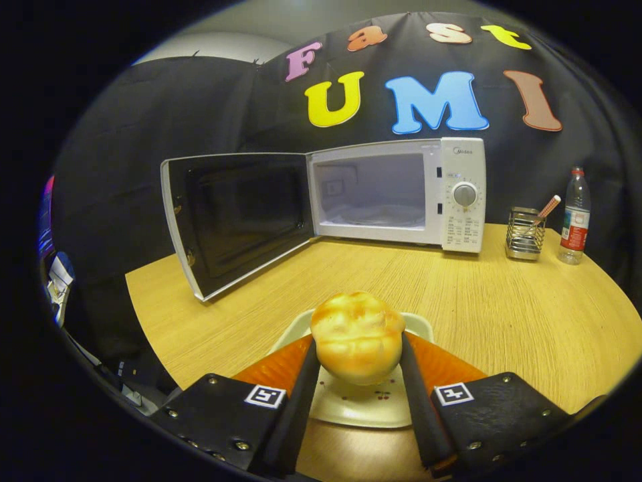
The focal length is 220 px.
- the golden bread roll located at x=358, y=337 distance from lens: 11.1 cm
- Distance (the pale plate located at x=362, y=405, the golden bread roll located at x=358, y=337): 8.3 cm
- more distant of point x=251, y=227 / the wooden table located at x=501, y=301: Point x=251, y=227
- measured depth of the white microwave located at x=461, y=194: 30.4 cm
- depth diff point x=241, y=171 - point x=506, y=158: -10.8 cm
